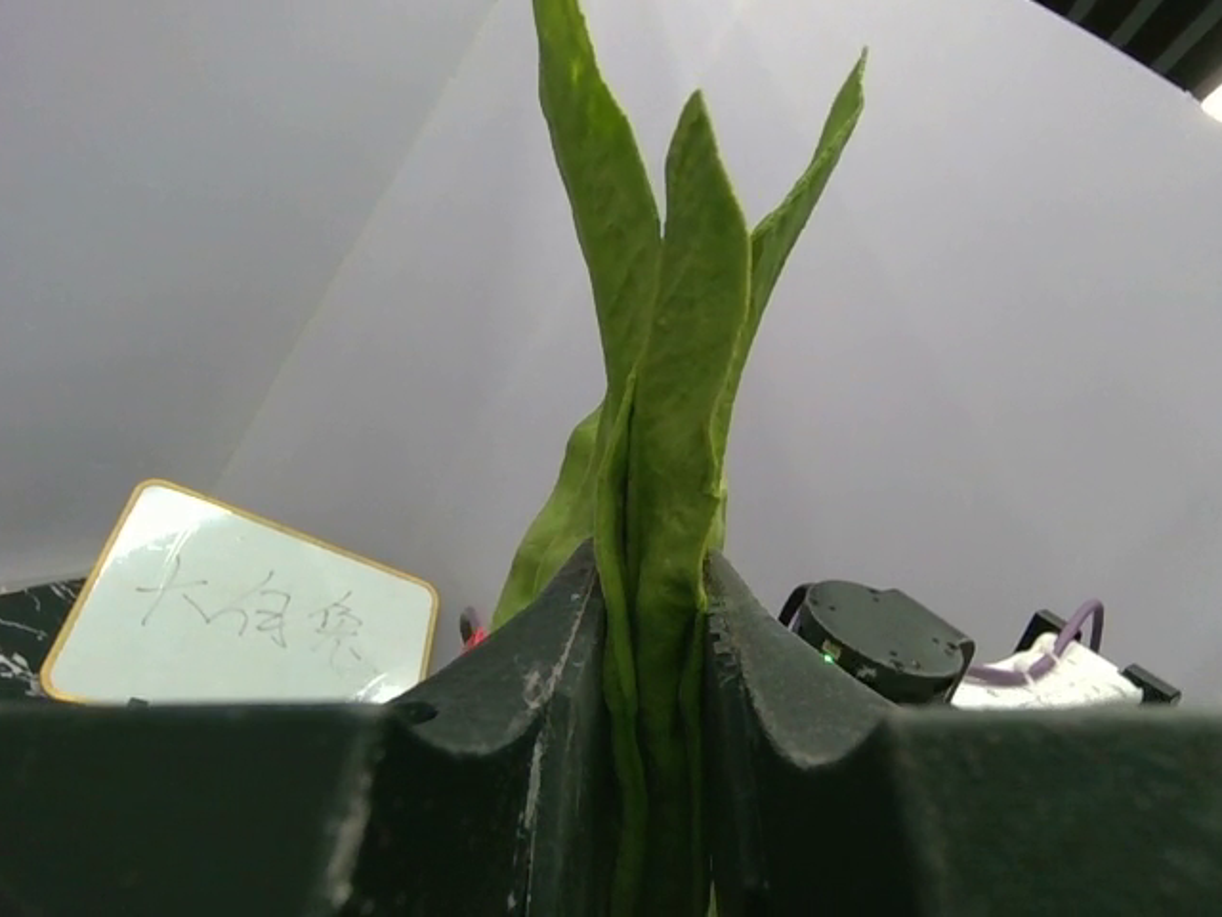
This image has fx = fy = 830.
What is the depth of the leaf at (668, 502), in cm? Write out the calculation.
Real span ≈ 1.2 cm
Endpoints: (631, 500), (719, 506)
Span in pixels = sqrt((719 - 631)^2 + (506 - 500)^2) = 88 px
Depth = focal length * real span / span in pixels = 830 * 1.2 / 88 = 11.3 cm
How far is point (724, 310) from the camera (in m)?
0.108
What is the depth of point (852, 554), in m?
0.829
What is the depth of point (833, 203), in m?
0.824
